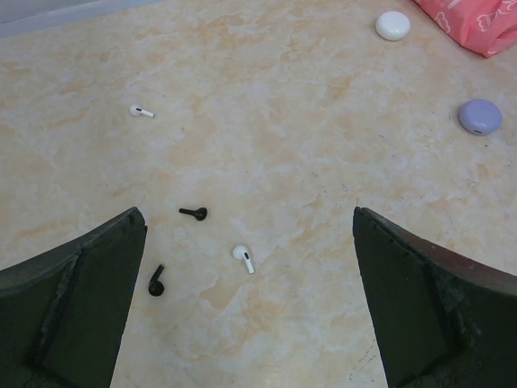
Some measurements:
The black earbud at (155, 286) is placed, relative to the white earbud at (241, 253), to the left in this shot.
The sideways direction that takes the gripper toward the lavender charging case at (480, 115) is right.
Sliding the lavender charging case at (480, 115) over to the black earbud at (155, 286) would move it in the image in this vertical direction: down.
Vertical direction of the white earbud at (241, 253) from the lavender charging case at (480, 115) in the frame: down
